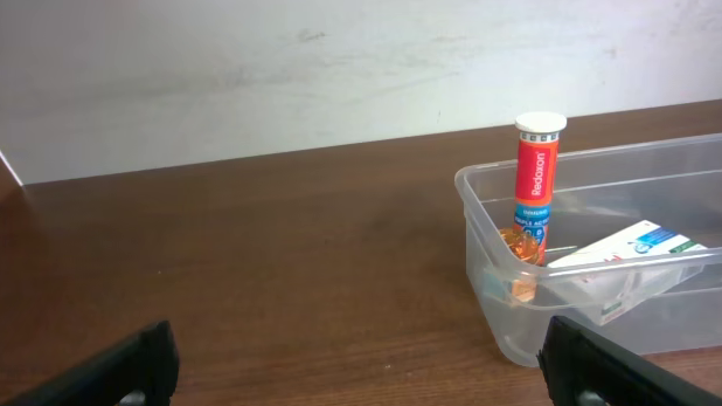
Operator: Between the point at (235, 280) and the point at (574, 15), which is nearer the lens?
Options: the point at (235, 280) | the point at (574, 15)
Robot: the point at (235, 280)
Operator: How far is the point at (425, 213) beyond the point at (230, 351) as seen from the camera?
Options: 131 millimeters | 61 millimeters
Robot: 131 millimeters
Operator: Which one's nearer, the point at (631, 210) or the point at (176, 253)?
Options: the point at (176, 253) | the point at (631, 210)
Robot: the point at (631, 210)
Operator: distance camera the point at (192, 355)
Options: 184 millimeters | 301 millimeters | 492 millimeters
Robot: 301 millimeters
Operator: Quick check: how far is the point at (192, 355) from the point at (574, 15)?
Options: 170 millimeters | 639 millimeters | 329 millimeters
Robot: 639 millimeters
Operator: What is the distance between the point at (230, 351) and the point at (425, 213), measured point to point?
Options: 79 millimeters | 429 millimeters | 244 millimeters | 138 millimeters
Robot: 244 millimeters
